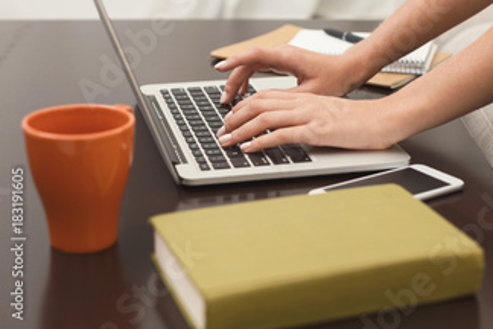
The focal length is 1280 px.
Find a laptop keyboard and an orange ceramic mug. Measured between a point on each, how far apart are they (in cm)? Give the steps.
Laptop keyboard: pixel (206, 125), depth ≈ 114.3 cm
Orange ceramic mug: pixel (81, 171), depth ≈ 89.1 cm
Difference across the image ≈ 5.8 cm
Depth difference = 114.3 - 89.1 = 25.2 cm
Total distance = √(difference across the image² + depth difference²) = √(5.8² + 25.2²) = 25.9 cm
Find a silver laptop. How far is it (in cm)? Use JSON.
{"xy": [204, 116], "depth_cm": 116.8}
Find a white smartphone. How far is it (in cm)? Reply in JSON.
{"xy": [407, 180], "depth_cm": 105.6}
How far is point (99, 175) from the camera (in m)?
0.900
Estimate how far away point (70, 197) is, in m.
0.900
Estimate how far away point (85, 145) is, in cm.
88.3
